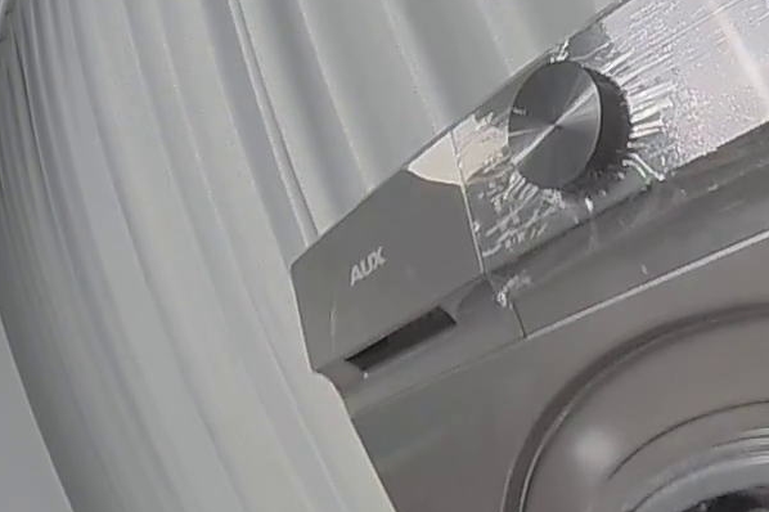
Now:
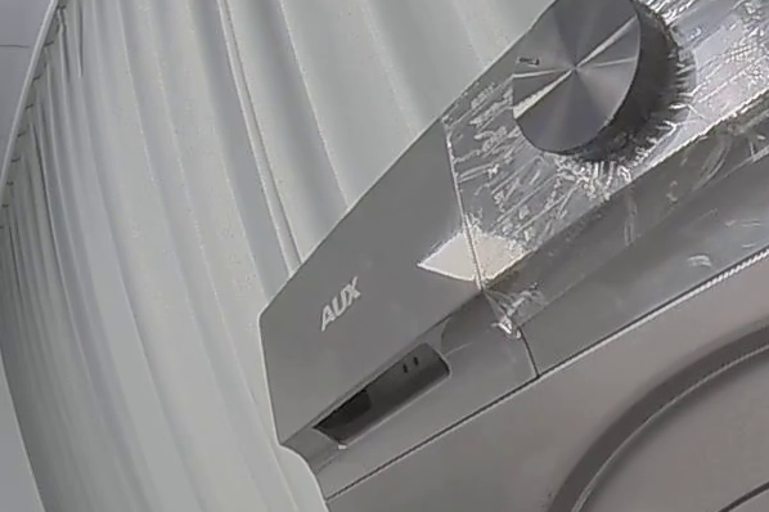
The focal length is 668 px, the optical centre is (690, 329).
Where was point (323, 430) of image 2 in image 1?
[352, 362]
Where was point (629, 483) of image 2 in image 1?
[593, 410]
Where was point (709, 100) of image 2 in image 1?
[652, 156]
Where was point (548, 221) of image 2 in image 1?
[535, 230]
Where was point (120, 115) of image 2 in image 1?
[109, 27]
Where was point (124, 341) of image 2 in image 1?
[116, 249]
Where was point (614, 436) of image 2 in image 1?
[582, 381]
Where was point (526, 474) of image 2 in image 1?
[517, 404]
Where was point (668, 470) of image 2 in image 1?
[620, 407]
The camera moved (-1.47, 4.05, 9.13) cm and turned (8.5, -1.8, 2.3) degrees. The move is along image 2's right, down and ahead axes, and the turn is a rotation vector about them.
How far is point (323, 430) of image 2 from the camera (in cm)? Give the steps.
Match in image 1: (352, 362)
Lens distortion: too large to triangulate
Estimated depth: about 34.6 cm
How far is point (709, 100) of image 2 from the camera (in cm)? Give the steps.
Match in image 1: (652, 156)
Lens distortion: small
With the camera's turn undone = (652, 156) rotated by (-8.5, 1.8, -2.3) degrees = (669, 260)
Shift in y = 260 - 100 = 160 px
Pixels from centre = 260 - 329 = -69 px
Depth = (focal length * move down - pixels from centre * move ahead) / shift = (668 * 4.05 - (-69) * 9.13) / 160 = (2705.4 - (-629.97)) / 160 = 3335.37 / 160 = 20.8 cm
